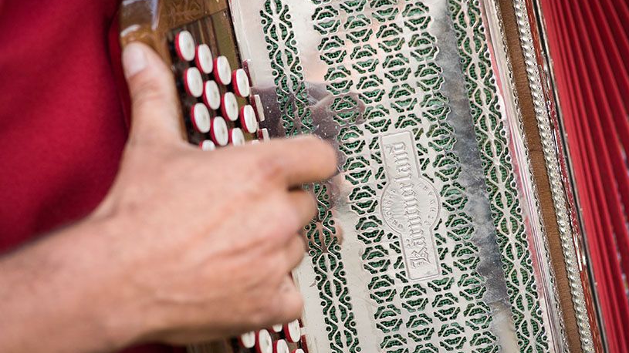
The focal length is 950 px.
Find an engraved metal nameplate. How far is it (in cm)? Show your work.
Pixel: (409, 206)
Opposite edges: (395, 133), (424, 277)
Apparent size = sqrt((424 - 395)^2 + (277 - 133)^2) = 147 px
Physical size ≈ 8.3 cm
Distance = focal length * physical size / apparent size = 950 * 8.3 / 147 = 53.6 cm
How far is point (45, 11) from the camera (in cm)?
44.6
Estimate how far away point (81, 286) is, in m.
0.34
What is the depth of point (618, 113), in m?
0.56
